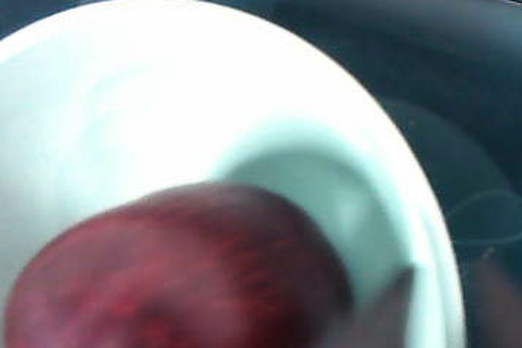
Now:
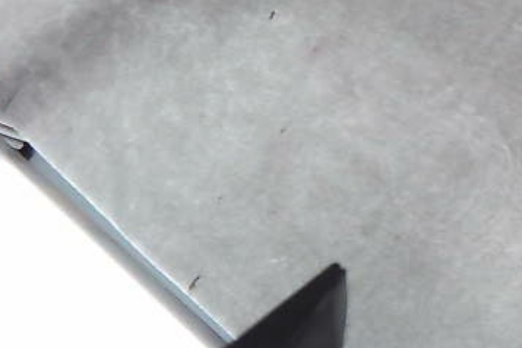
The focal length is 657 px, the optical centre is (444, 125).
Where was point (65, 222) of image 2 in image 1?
out of view
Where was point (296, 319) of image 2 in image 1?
on the gripper
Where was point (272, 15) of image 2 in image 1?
out of view
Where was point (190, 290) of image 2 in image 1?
out of view
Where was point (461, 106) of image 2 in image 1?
out of view
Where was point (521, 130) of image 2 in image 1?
out of view
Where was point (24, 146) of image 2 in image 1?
out of view
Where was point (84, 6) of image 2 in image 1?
out of view
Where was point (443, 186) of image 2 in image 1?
out of view
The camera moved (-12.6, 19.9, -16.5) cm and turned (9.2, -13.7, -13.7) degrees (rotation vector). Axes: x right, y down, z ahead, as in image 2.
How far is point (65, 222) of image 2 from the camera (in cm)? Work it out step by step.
Match in image 1: out of view, so can't triangulate
Depth by eye ≈ 39.6 cm
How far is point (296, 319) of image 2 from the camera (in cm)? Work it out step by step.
Match in image 1: it moves with the camera, so can't triangulate
Depth by eye ≈ 9.8 cm
